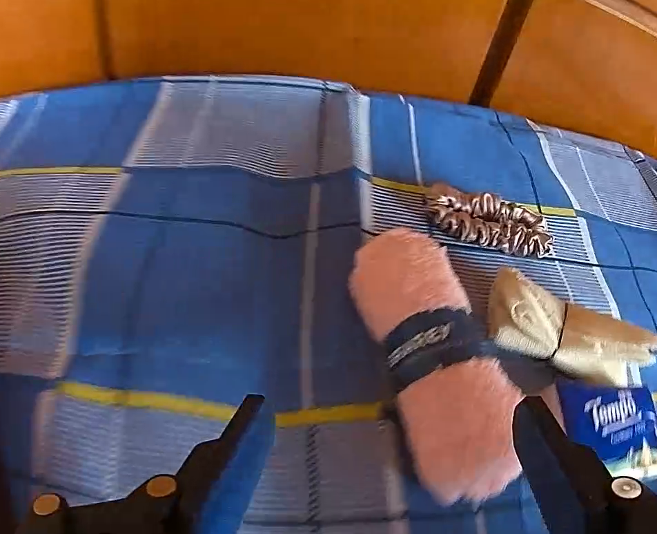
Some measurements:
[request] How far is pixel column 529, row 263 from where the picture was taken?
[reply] roughly 25.4 cm
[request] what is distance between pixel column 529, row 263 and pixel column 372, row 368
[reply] roughly 13.6 cm
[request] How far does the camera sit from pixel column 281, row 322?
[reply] roughly 20.8 cm
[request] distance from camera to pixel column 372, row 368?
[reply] roughly 19.2 cm
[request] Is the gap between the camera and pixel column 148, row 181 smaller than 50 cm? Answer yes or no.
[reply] yes
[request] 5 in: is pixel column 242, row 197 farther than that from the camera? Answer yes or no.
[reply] yes
